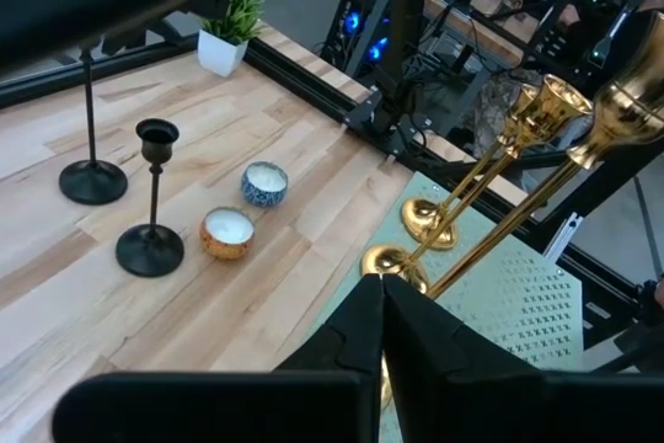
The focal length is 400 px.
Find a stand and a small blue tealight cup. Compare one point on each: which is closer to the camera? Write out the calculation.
Stand: at (94, 182), depth ≈ 46.9 cm
Small blue tealight cup: at (263, 180), depth ≈ 55.9 cm
Compare the depths: 46.9 < 55.9
Closer to the camera: stand
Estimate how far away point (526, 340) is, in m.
0.39
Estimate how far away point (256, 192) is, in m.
0.55
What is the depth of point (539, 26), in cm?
202.9
